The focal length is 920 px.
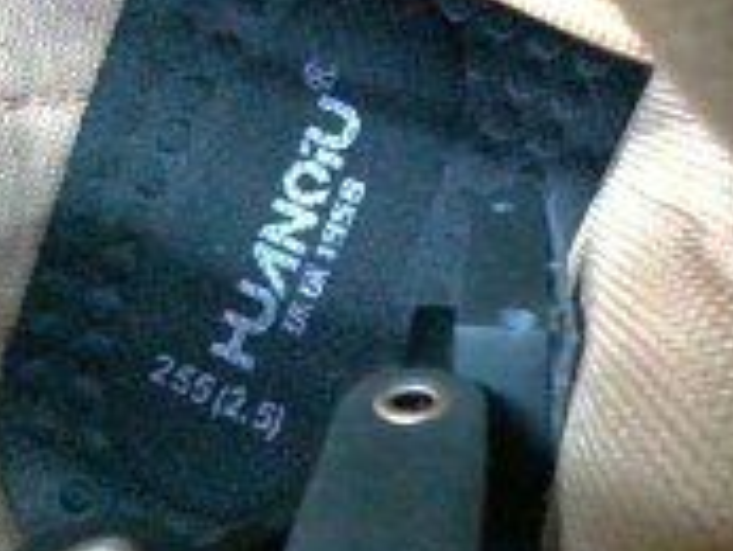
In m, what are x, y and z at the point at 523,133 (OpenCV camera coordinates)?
(0.022, -0.020, 0.128)

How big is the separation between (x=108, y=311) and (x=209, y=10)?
44 millimetres

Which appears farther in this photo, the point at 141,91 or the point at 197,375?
the point at 197,375

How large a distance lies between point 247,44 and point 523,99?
40mm

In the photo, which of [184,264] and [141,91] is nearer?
[141,91]

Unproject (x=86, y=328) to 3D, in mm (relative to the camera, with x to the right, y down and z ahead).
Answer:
(-36, 7, 130)

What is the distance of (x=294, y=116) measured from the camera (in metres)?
0.134

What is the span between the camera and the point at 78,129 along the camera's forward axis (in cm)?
12.0

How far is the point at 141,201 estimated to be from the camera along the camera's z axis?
0.441 feet

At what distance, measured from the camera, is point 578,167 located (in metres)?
0.120

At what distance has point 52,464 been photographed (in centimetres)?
13.2

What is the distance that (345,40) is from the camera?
131mm

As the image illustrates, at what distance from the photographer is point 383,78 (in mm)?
131

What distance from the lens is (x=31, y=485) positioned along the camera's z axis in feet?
0.433

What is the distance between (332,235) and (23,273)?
0.040 m

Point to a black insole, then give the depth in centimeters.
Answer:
[239, 264], 13.8 centimeters
